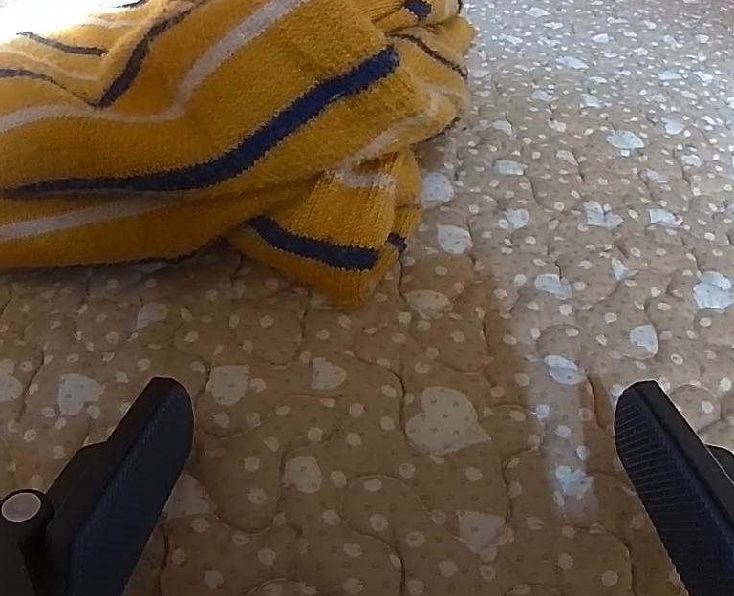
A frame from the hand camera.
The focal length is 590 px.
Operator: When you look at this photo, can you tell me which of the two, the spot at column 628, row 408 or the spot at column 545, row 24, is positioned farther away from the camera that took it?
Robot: The spot at column 545, row 24.
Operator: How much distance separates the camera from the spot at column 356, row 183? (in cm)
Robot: 13.8 cm.
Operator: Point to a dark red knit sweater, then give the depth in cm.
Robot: I can't spot any dark red knit sweater.
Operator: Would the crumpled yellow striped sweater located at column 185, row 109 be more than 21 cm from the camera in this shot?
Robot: Nope.
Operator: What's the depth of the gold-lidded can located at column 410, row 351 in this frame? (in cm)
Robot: This image doesn't seem to have a gold-lidded can in it.
